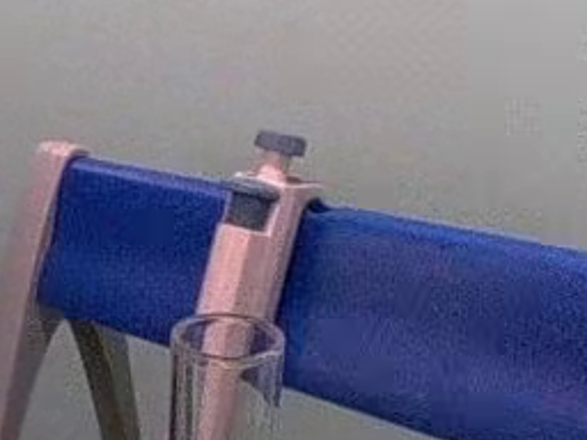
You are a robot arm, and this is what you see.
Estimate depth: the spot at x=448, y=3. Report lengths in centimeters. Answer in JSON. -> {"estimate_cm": 41.1}
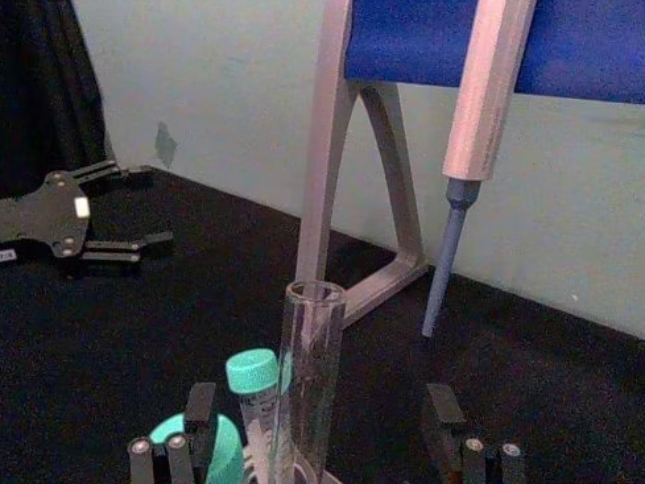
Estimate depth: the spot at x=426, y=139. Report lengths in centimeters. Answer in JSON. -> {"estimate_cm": 48.1}
